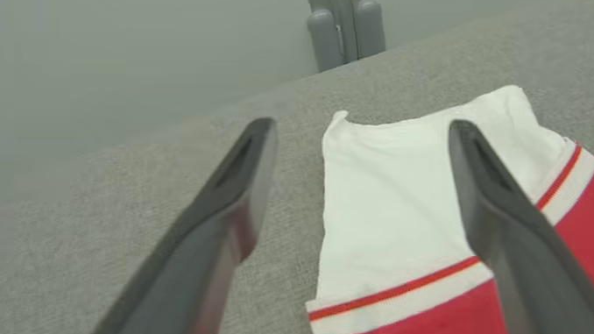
Who is nearer to the camera, the spot at column 284, row 228 or the spot at column 392, row 269?
A. the spot at column 284, row 228
B. the spot at column 392, row 269
B.
What depth does the camera see the spot at column 114, row 250 at?
A. 0.259 m
B. 0.519 m
A.
Quick check: how far is the spot at column 255, row 57 from the spot at column 137, row 26?
A. 0.334 m
B. 0.164 m
B.
camera distance: the spot at column 557, row 178 less than the spot at column 488, row 1?
A. No
B. Yes
B.
Check whether the spot at column 137, row 26 lies at a greater depth than the spot at column 255, row 57.
A. No
B. Yes
A.
Estimate the distance that separates the spot at column 114, row 250 and the spot at column 284, row 228.
A. 0.097 m
B. 0.179 m
A.
